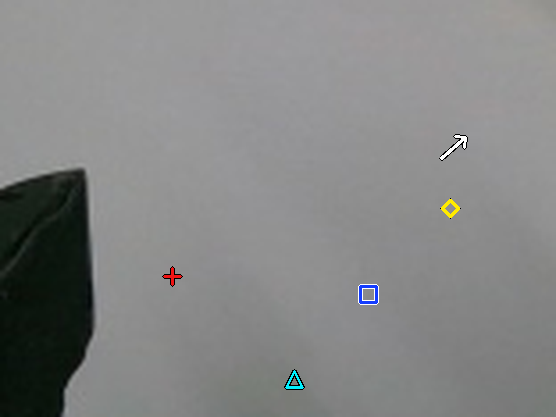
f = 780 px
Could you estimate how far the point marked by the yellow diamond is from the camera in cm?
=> 18.9 centimetres
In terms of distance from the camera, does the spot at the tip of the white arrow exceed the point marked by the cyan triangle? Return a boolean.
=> true
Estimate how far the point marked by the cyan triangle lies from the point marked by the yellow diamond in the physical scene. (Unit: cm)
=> 5.8 centimetres
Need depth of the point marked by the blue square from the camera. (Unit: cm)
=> 17.7 centimetres
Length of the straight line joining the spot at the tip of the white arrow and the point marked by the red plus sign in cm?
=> 8.4 centimetres
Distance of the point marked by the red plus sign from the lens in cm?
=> 18.3 centimetres
